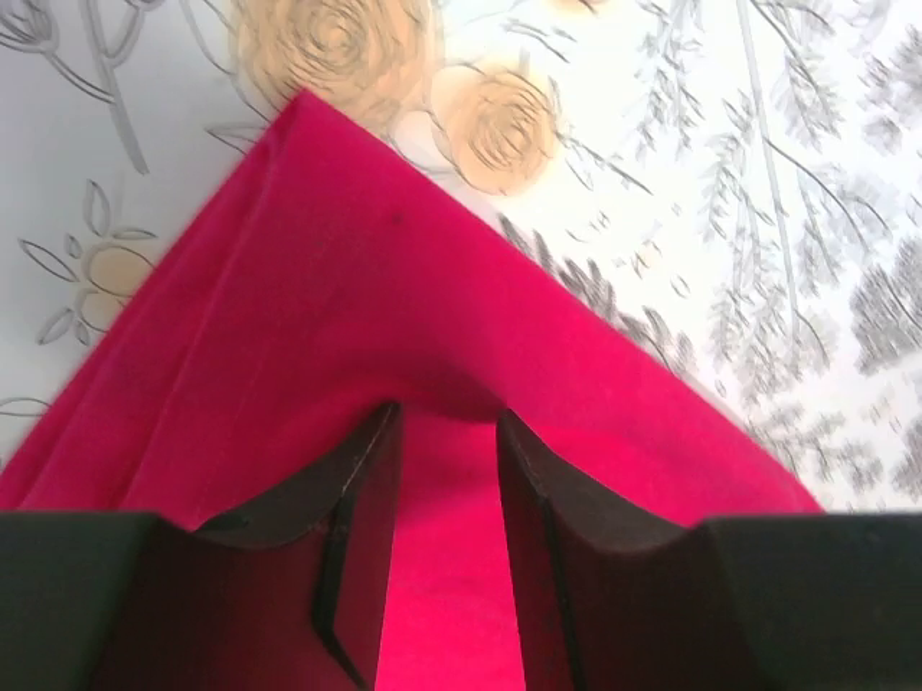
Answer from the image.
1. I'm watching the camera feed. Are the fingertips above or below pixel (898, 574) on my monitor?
above
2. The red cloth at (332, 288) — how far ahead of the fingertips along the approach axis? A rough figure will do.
~1 cm
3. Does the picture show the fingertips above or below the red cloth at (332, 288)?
below
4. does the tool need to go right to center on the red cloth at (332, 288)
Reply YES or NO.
NO
